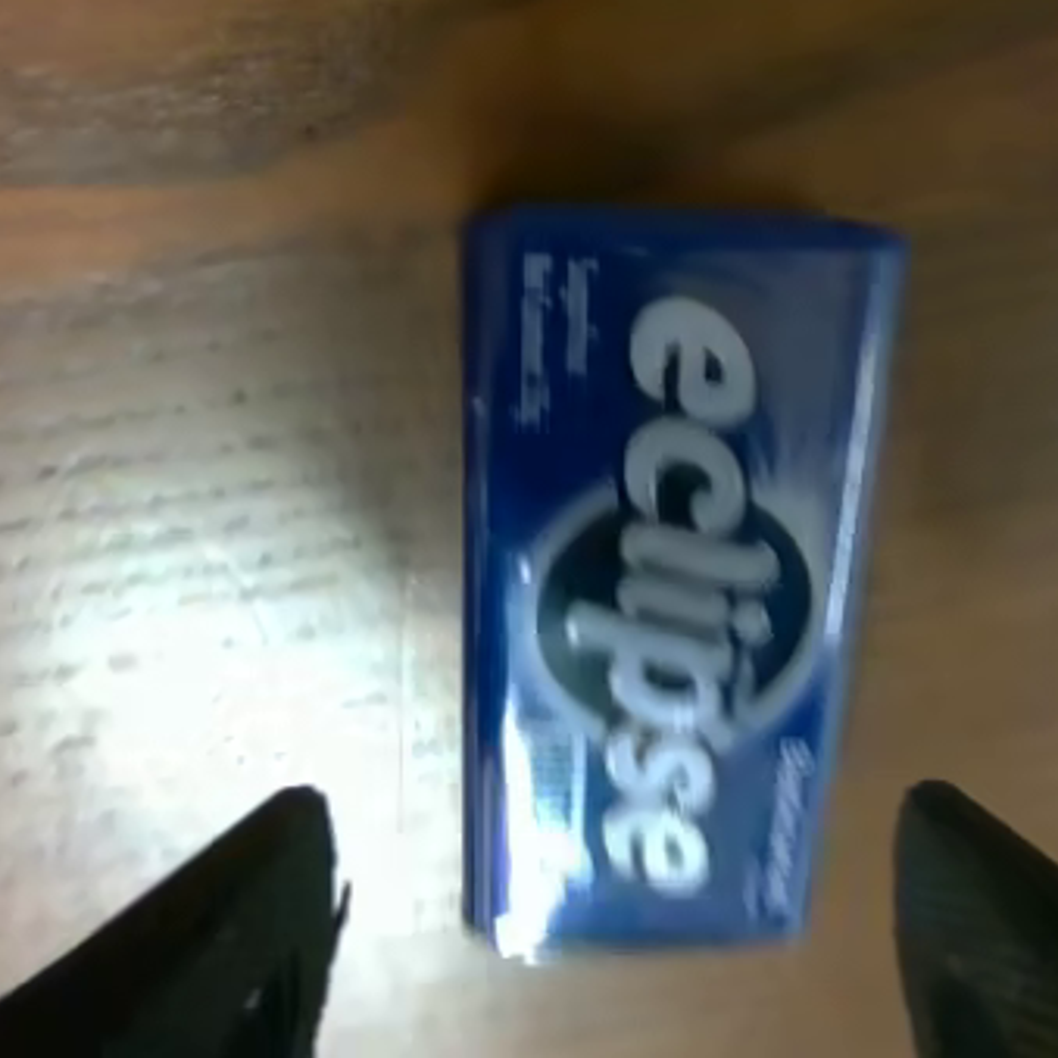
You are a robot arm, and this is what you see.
Work out how long the blue packet is.

End to end, the blue packet spans about 3.0 in.

Quick check: width of the blue packet?

The estimated width of the blue packet is 1.5 in.

